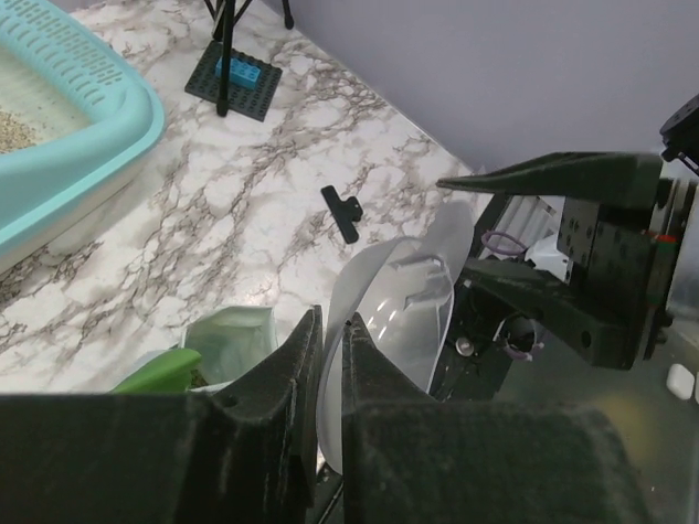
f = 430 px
Seen from the camera, pixel <231, 445> lies at a depth of 3.9 cm.
The straight-line distance between pixel <231, 445> and pixel <596, 292> is 22.1 cm.
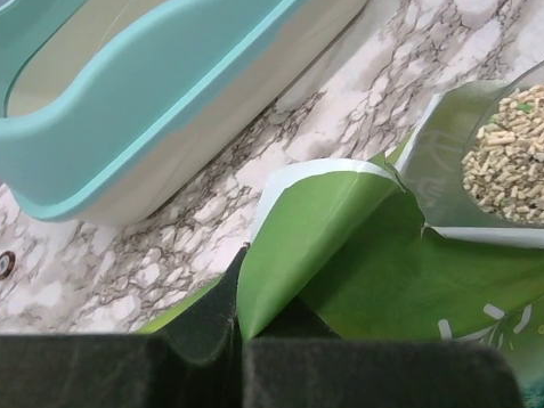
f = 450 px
Seen from the camera, pixel <344, 128> lies at a depth of 41.9 cm.
The straight-line distance between pixel <344, 128> and pixel <119, 283> is 28.6 cm.
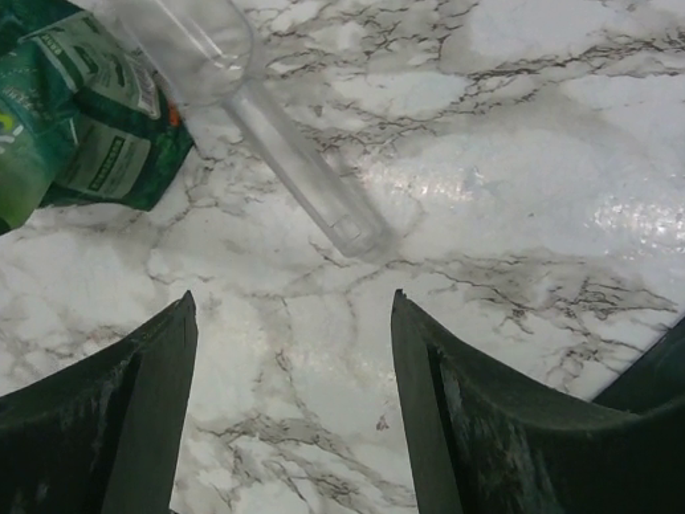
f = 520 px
Seen from the camera, pixel <535, 372> lies at a depth of 26.3 cm.
The straight-line distance between pixel <376, 4> and pixel <51, 402> is 28.1 cm.
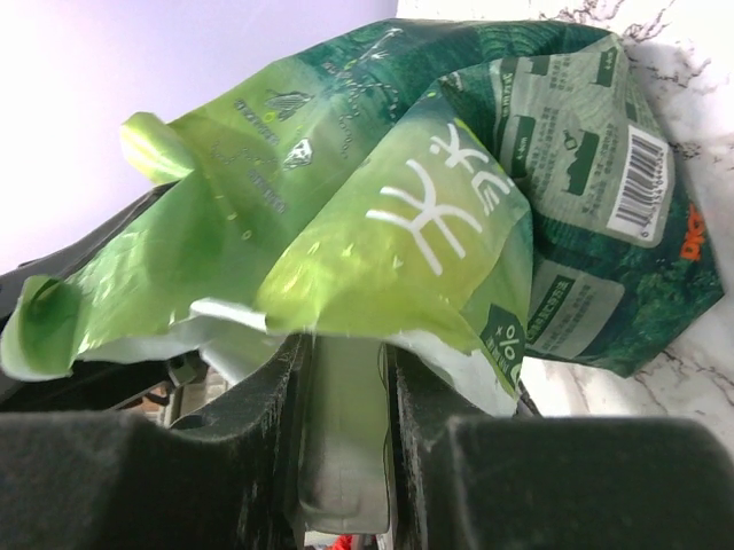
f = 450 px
Seen from the camera, pixel <309, 31> lies at a depth of 55.3 cm.
The straight-line distance between pixel <309, 31> and pixel <595, 87> is 48.8 cm.
